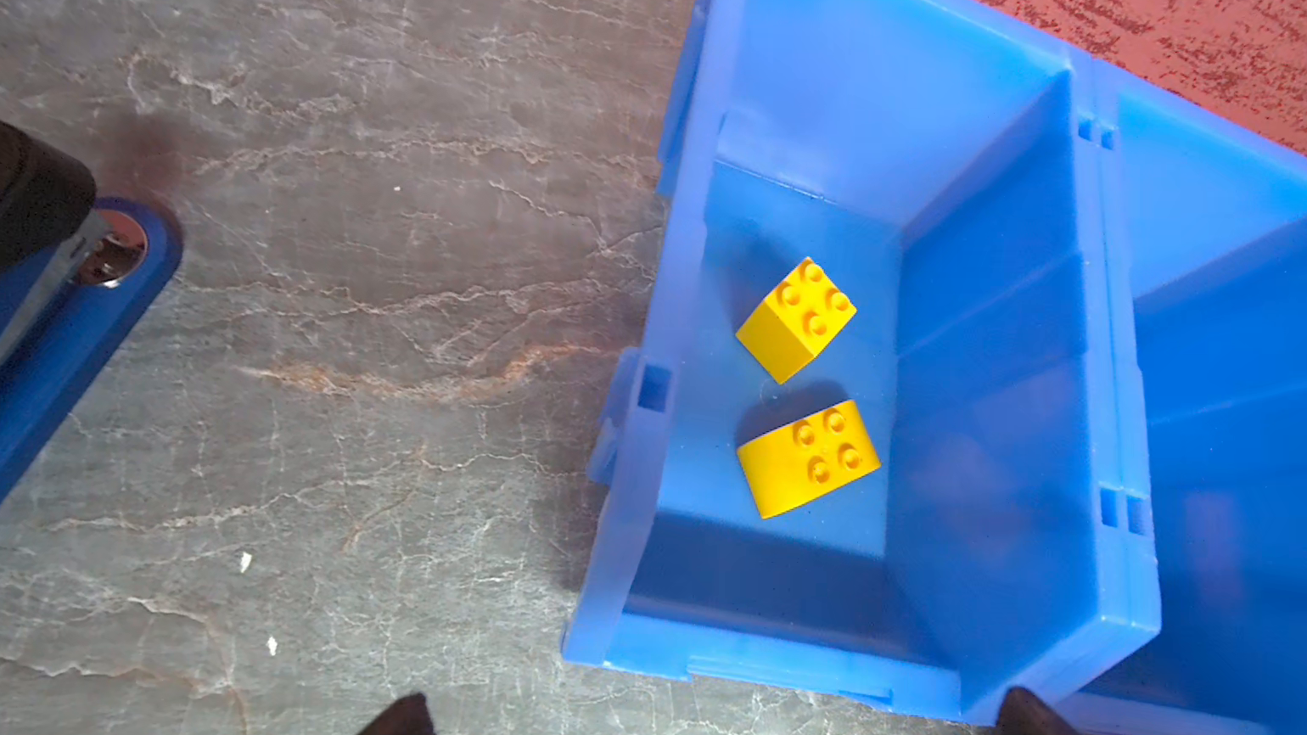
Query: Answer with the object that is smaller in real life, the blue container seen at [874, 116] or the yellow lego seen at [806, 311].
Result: yellow lego
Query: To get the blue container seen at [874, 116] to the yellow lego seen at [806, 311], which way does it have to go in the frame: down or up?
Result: down
